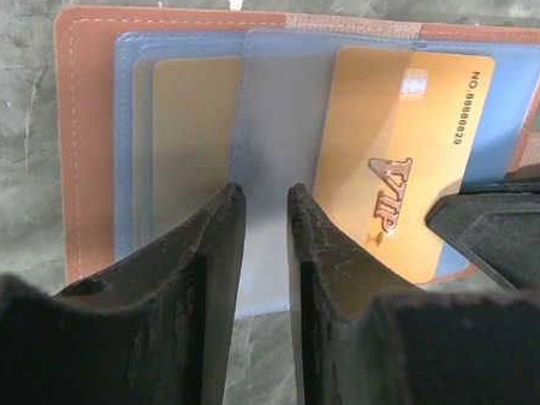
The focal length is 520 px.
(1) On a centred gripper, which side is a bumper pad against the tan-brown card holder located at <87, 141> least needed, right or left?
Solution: Right
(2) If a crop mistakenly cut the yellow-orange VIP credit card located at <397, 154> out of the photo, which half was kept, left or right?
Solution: Left
